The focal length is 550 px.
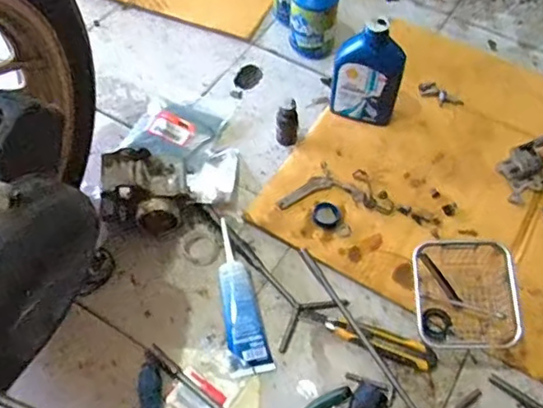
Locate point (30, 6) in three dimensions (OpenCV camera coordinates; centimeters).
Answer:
(-27.6, -22.7, 63.9)

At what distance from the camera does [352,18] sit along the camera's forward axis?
50.24 inches

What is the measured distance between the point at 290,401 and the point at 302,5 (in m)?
0.70

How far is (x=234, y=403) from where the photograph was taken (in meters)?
0.73

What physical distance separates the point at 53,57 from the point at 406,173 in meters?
0.58

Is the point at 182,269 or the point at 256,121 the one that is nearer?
the point at 182,269

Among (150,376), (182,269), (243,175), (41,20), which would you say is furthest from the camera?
(243,175)

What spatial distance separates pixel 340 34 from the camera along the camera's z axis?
1.21 m

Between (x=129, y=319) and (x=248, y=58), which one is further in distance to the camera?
(x=248, y=58)

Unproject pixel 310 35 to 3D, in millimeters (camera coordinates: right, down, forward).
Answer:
(75, -325, 1065)

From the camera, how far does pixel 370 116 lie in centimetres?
97.3

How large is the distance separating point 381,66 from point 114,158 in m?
0.45

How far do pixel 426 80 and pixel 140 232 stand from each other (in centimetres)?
63.8

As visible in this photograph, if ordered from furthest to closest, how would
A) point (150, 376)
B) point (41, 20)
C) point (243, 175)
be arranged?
point (243, 175), point (150, 376), point (41, 20)

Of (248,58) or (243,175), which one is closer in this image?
(243,175)

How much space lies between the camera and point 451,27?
3.924ft

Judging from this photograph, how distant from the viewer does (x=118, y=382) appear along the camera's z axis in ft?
2.48

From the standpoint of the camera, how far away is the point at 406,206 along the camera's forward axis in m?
0.91

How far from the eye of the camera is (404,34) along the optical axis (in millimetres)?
1128

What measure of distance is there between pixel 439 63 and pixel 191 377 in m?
0.77

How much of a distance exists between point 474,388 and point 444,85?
62.3cm

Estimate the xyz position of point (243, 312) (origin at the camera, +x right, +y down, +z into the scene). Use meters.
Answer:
(-0.039, 0.154, 0.783)

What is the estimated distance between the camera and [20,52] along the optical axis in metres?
0.71
